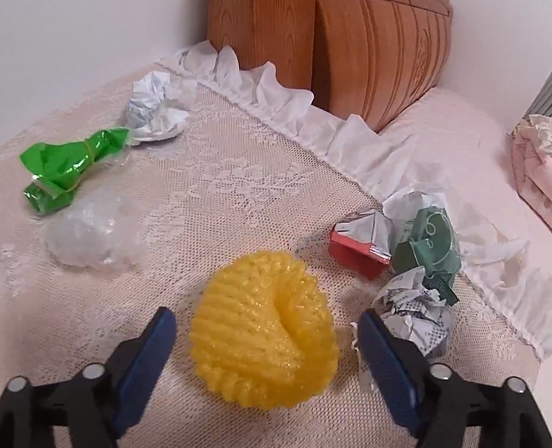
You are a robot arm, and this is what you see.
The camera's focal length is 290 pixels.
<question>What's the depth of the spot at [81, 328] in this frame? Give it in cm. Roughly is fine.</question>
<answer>Close to 14 cm.</answer>
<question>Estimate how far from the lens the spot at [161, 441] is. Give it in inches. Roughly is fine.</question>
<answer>Approximately 5 in.</answer>
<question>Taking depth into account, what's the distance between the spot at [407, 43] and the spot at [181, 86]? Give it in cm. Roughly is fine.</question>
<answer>Best guess: 70 cm.</answer>
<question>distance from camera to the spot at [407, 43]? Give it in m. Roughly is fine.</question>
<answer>0.63 m from the camera.</answer>
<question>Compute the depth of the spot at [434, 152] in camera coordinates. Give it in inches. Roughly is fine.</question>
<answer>Looks like 34 in.</answer>
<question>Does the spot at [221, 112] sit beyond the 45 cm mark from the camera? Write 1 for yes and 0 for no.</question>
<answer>0</answer>
